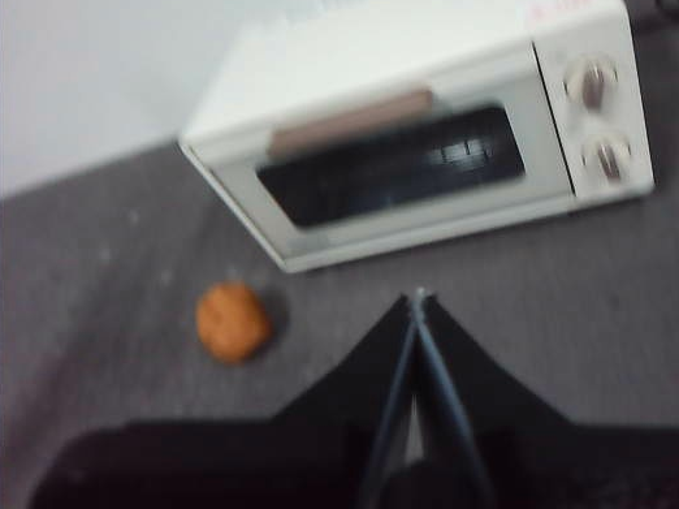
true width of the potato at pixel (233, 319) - 3 inches
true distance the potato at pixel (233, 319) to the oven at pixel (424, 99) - 11 inches
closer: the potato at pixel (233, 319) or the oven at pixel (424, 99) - the oven
